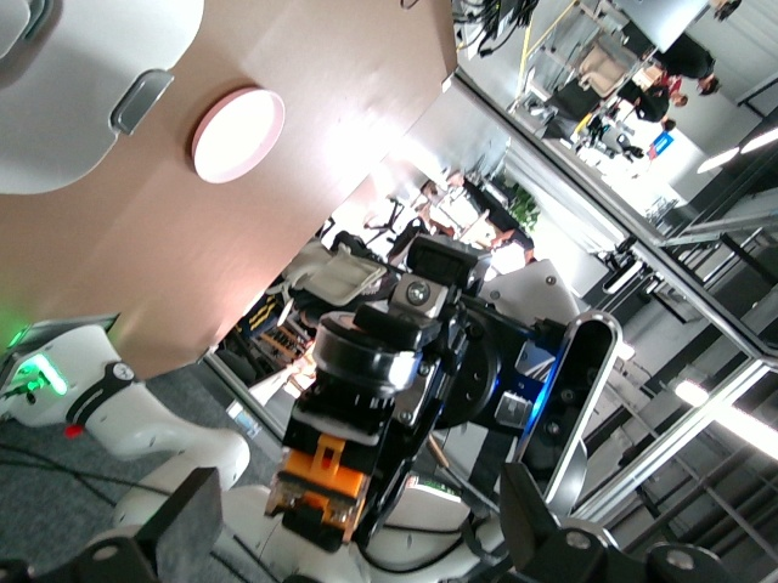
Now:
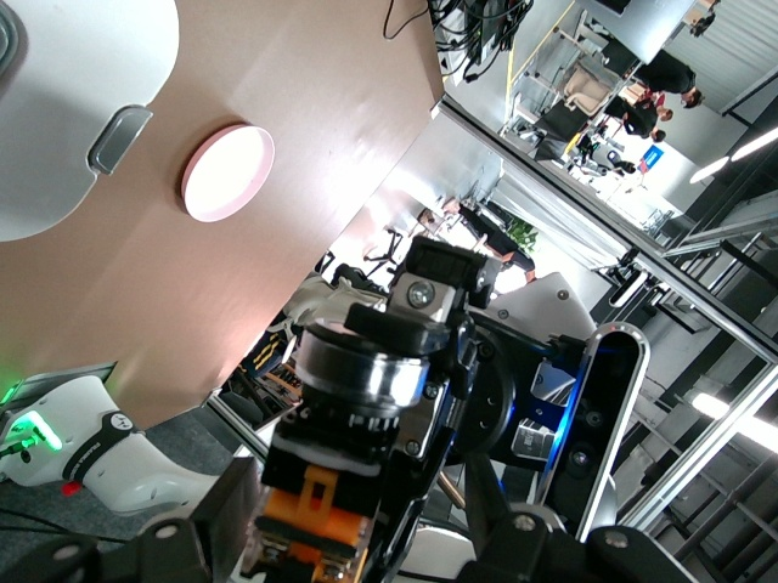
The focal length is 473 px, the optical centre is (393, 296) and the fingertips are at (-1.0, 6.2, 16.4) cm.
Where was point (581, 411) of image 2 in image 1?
[557, 387]
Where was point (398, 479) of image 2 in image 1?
[392, 442]
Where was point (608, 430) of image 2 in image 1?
[579, 406]
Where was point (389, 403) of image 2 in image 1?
[387, 387]
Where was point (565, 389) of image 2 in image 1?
[546, 366]
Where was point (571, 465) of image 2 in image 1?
[545, 434]
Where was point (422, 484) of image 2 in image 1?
[412, 447]
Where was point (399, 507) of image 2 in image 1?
[392, 465]
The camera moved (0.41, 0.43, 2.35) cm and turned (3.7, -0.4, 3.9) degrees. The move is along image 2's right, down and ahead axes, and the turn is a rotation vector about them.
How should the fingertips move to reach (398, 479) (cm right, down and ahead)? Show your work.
Same point in image 1: (392, 442)
Lens distortion: small
With the camera's turn undone = (392, 442) rotated by (-3.7, 0.4, -3.9) degrees = (407, 476)
Parallax in x = 407 - 398 = 9 px, too small to triangulate
Depth by eye: about 17.7 cm
Right of the camera = (x - centre x) * depth / focal length = (398 - 393) * 17.7 / 473 = 0.2 cm
Down from the camera = (y - centre y) * depth / focal length = (479 - 296) * 17.7 / 473 = 6.8 cm
From the fingertips = (right, down, depth) - fingertips = (0.2, 6.8, 17.7) - (-1.0, 6.2, 16.4) = (1.2, 0.6, 1.3) cm
Would closing now pinch that exact spot? maybe
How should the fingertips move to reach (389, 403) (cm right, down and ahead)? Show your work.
Same point in image 1: (387, 387)
Lens distortion: too large to triangulate
Depth by eye: about 16.4 cm
Right of the camera = (x - centre x) * depth / focal length = (389 - 393) * 16.4 / 473 = -0.1 cm
Down from the camera = (y - centre y) * depth / focal length = (403 - 296) * 16.4 / 473 = 3.7 cm
From the fingertips = (right, down, depth) - fingertips = (-0.1, 3.7, 16.4) - (-1.0, 6.2, 16.4) = (0.9, -2.5, 0.0) cm
Would closing now pinch that exact spot? no
